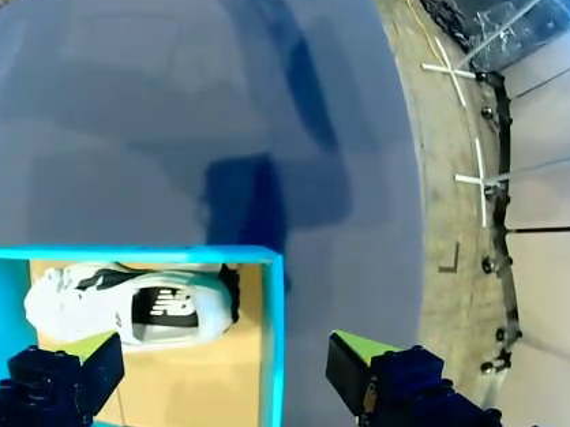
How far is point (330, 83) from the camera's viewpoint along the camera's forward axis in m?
0.40

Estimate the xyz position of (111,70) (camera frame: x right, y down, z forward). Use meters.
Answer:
(-0.259, -0.232, 0.352)

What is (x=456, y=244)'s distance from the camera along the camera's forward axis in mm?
1270

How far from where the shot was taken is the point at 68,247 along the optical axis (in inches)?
11.51

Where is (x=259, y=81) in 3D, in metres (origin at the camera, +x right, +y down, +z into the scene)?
(-0.029, -0.188, 0.380)

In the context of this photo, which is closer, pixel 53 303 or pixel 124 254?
pixel 124 254

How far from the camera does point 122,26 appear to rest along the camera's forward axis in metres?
0.36

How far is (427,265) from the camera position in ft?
4.08

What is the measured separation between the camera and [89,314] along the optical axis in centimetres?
23.4

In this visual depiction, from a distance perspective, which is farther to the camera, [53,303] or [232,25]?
[232,25]

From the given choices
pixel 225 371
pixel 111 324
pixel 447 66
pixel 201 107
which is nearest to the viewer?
pixel 111 324

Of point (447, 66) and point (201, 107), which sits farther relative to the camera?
point (447, 66)

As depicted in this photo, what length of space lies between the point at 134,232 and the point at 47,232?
0.500ft

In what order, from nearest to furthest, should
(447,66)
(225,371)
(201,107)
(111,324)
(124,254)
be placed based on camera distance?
(124,254) < (111,324) < (225,371) < (201,107) < (447,66)

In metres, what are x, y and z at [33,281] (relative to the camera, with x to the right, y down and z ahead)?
(-0.376, 0.103, 0.305)

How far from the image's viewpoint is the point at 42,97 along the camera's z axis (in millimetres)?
331

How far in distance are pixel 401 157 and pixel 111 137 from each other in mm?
421

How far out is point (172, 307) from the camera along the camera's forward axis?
295mm

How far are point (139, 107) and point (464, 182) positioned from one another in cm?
149.4

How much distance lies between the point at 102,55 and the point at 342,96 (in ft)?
1.27

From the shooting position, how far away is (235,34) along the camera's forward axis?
383 mm

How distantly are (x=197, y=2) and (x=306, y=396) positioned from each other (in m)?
0.65

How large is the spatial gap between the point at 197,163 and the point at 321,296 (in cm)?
23.8
